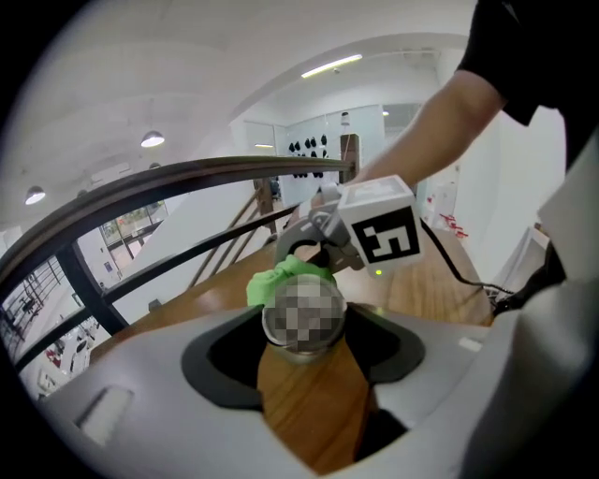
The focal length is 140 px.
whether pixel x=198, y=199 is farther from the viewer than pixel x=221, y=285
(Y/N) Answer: Y
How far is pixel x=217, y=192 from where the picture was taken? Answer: It's about 5.4 feet away.
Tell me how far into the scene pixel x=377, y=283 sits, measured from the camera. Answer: I'd estimate 0.9 feet.
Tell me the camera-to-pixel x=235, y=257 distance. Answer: The camera is 6.2 feet from pixel x=235, y=257.
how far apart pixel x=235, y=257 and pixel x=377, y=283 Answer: ~6.4 feet
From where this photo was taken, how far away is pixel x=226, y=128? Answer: 7.0 feet or so.
